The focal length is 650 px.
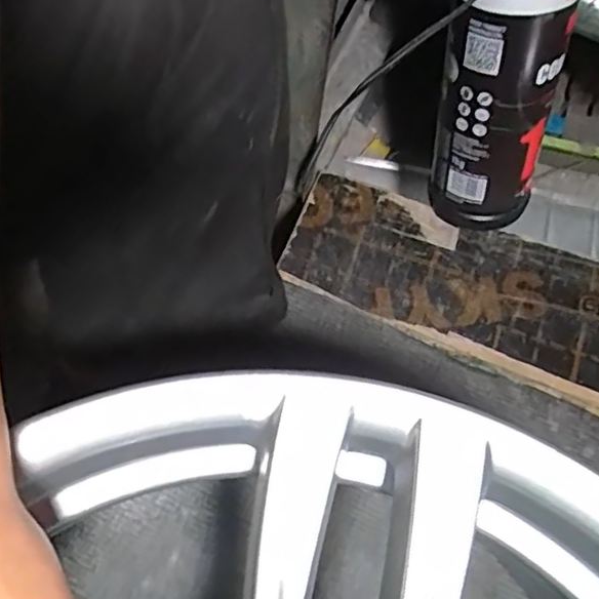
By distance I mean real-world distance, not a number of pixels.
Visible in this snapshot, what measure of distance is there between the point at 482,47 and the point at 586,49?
0.295 metres

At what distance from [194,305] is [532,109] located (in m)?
0.271

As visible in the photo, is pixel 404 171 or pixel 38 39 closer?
pixel 38 39

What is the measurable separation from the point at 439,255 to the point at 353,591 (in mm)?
264

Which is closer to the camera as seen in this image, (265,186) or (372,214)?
(265,186)

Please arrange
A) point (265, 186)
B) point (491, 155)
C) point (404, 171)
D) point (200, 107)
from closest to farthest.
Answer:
point (200, 107) → point (265, 186) → point (491, 155) → point (404, 171)

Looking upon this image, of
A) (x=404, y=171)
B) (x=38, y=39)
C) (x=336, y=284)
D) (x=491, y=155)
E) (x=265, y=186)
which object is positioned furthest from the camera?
(x=404, y=171)

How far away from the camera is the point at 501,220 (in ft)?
1.767

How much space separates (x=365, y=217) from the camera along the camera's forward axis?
551mm

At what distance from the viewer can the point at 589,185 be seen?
76.4 cm

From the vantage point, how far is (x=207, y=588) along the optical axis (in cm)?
45.0

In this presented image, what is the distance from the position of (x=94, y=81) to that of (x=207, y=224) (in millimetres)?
127

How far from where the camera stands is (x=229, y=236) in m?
0.402

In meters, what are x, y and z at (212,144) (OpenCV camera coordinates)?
(-0.043, -0.077, 0.319)

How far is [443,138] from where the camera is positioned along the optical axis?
0.501 metres

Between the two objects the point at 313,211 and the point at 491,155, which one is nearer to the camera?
the point at 491,155

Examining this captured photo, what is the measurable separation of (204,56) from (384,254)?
0.302m

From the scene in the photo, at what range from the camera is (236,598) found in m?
0.447

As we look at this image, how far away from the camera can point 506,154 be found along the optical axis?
0.479m

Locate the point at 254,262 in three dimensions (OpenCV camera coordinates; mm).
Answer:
(-30, -26, 433)

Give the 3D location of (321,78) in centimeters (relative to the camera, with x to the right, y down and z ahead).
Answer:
(1.4, -13.9, 40.4)

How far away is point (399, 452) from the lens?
0.288 meters

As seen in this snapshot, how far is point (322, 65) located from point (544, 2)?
13.7 centimetres
